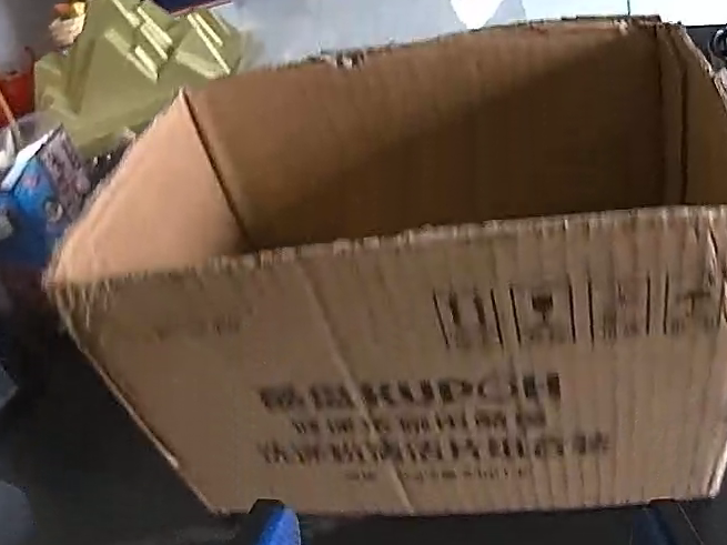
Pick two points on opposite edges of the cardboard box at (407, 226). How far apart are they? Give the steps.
Real span ≈ 20.2 cm
Edge pixels: (397, 48), (424, 511)
Span in pixels = √((424 − 397)² + (511 − 48)²) = 464 px
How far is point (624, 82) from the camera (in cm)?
28.8
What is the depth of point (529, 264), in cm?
18.0
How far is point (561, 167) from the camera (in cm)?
32.2
